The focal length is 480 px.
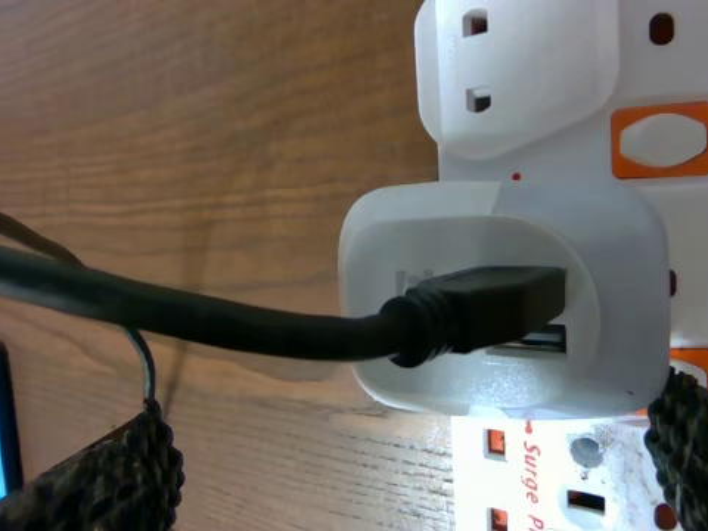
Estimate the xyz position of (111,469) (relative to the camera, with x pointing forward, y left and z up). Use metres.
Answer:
(0.080, 0.038, -0.033)

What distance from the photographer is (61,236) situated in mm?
275

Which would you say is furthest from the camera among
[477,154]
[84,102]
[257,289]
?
[84,102]

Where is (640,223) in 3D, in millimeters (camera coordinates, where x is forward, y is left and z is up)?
(77, -49, 7)

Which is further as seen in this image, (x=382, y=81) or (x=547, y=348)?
(x=382, y=81)

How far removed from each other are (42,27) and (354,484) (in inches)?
10.93

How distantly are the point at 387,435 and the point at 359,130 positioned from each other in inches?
4.28

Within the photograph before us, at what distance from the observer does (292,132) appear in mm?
181

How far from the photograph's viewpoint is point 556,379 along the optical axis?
8.1 cm

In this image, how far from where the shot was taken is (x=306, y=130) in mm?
178

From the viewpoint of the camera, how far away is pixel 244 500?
217mm

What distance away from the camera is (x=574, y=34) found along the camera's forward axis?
0.100 metres

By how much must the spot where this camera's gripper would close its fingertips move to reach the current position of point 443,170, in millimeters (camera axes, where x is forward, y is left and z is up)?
(27, -15, 59)

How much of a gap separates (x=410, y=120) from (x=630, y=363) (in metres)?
0.104

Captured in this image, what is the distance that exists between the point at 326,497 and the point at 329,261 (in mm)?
94

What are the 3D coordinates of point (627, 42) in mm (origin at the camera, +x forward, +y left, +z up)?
(96, -58, 48)

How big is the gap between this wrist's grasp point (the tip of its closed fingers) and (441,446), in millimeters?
75

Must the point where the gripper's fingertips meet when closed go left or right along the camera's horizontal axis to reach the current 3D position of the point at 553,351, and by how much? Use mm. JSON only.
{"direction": "right", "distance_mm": 27}

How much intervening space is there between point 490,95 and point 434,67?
0.65 inches

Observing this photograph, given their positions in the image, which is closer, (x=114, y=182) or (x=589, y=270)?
(x=589, y=270)

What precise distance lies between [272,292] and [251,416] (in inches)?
2.23

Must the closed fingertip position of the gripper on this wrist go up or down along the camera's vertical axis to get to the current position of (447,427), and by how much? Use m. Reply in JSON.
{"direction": "down", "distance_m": 0.020}

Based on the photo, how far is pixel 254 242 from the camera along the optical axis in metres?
0.198

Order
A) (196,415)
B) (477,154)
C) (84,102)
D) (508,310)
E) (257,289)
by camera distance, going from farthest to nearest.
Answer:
(84,102) > (196,415) > (257,289) > (477,154) > (508,310)

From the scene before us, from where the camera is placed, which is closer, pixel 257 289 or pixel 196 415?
pixel 257 289

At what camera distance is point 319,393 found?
0.187 meters

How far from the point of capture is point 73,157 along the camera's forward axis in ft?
0.856
